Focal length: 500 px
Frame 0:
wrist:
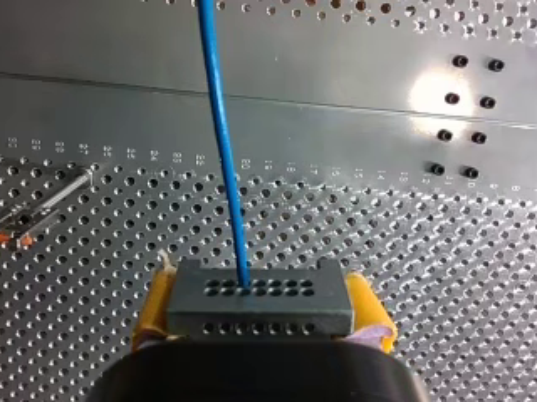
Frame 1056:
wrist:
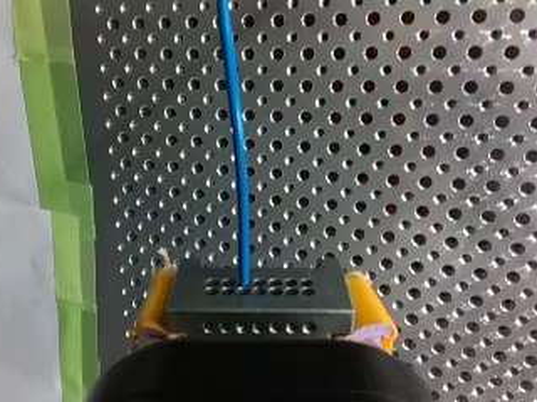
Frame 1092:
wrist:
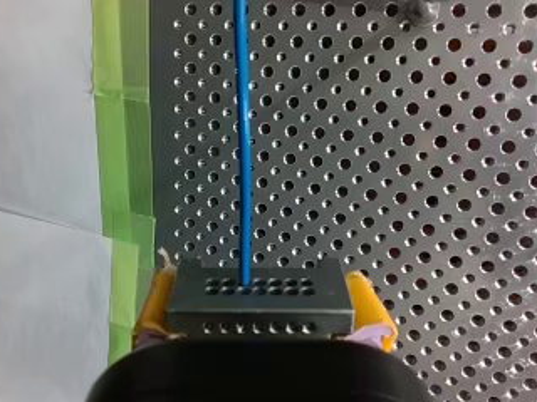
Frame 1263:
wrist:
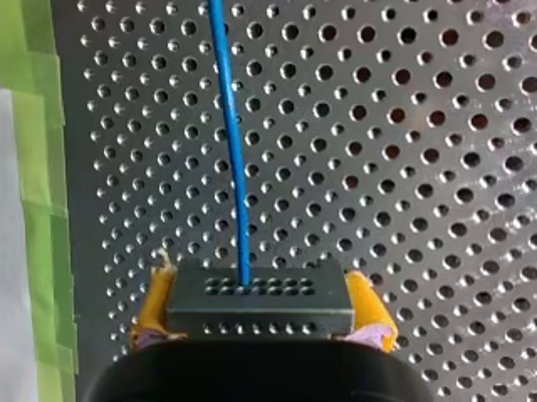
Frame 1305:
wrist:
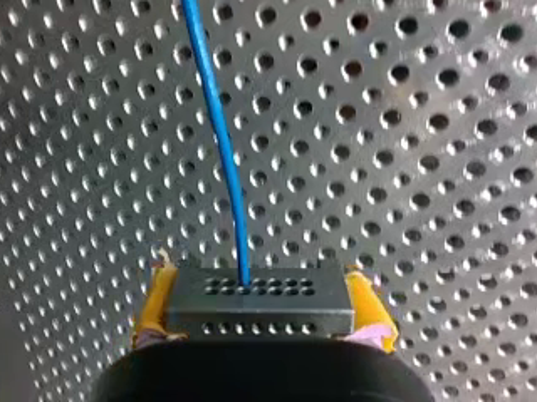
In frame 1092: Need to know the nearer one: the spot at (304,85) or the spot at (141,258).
I'd say the spot at (304,85).
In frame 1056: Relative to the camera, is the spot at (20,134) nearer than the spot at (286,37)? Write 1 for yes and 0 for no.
0
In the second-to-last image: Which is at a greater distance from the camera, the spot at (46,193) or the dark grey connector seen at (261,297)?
The more distant is the spot at (46,193).
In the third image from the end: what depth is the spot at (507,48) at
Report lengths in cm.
I'd estimate 31.3 cm.
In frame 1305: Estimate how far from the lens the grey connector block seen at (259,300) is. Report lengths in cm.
I'd estimate 10.8 cm.
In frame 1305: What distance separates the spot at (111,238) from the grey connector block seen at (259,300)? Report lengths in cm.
approx 21.9 cm
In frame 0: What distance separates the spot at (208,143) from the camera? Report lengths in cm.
Estimated at 43.5 cm.
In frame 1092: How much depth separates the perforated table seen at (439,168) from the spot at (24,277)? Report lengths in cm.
13.7 cm behind.
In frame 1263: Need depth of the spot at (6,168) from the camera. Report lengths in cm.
Roughly 36.9 cm.
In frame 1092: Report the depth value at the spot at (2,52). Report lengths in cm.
Depth: 42.7 cm.
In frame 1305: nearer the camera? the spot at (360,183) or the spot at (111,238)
the spot at (360,183)
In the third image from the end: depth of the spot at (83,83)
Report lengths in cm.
Close to 40.8 cm.
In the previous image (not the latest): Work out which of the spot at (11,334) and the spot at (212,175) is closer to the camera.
The spot at (212,175) is nearer.
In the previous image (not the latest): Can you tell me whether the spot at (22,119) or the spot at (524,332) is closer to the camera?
Should be the spot at (524,332).
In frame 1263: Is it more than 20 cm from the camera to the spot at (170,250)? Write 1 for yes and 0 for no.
1
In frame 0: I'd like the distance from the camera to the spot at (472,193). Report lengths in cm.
45.7 cm.
